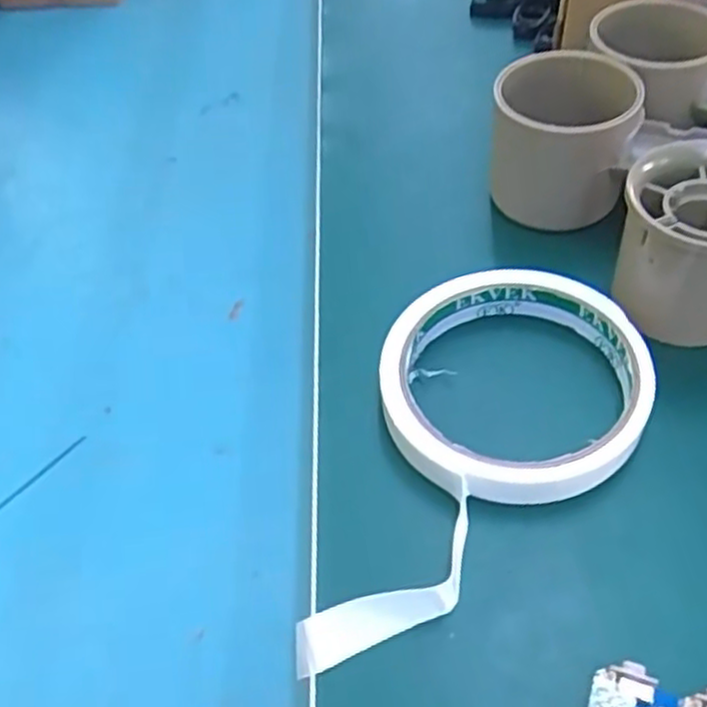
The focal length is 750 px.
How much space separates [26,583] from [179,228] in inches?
28.54

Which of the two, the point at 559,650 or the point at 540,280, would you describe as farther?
the point at 540,280

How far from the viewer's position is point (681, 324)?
11.04 inches

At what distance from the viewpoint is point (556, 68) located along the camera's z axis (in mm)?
313

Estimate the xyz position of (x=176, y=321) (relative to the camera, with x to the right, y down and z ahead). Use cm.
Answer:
(-30.4, -5.4, 129.4)

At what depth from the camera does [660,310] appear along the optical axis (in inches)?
10.97

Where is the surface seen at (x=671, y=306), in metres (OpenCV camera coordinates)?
(0.117, -0.017, 0.276)

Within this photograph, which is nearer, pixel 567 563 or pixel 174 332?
pixel 567 563

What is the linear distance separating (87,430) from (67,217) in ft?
1.840

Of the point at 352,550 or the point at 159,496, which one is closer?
the point at 352,550

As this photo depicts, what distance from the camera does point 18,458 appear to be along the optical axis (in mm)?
1105

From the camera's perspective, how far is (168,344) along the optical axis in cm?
125.7

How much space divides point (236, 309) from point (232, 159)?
40.9 centimetres

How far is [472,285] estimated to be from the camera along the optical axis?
0.949ft

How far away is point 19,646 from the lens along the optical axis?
3.023 ft

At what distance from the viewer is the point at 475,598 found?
0.229m

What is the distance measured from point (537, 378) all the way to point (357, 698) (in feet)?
0.453

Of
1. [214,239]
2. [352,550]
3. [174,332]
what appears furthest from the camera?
[214,239]

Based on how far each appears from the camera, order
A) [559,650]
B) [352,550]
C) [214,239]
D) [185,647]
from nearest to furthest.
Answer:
[559,650]
[352,550]
[185,647]
[214,239]

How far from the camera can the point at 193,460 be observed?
1.089 m

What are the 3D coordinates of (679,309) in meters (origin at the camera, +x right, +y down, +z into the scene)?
(0.120, -0.016, 0.277)

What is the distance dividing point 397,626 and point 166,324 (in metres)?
1.123

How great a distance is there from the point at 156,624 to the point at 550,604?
80.8cm
